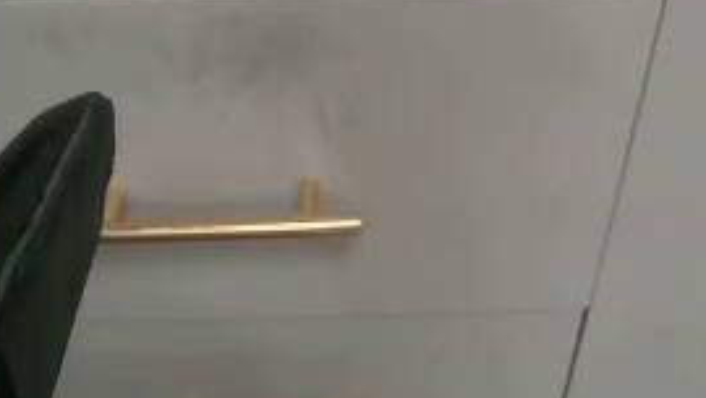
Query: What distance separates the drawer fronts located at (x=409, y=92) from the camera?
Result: Estimated at 39.2 cm.
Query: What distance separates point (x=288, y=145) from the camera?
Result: Estimated at 41.4 cm.
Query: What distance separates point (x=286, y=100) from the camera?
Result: Estimated at 39.2 cm.
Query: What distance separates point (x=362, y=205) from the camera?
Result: Estimated at 44.8 cm.
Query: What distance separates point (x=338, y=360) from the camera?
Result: Estimated at 56.6 cm.
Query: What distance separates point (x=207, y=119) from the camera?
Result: Estimated at 39.9 cm.
